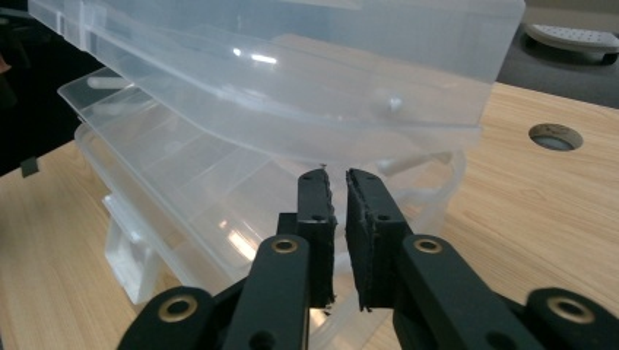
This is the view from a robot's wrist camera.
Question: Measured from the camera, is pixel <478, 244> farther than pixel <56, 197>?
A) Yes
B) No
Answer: B

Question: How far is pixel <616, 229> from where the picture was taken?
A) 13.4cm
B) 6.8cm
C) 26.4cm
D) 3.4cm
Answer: C

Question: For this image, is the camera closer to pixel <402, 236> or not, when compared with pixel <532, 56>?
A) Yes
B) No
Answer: A

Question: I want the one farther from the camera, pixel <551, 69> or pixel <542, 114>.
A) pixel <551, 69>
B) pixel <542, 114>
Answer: A

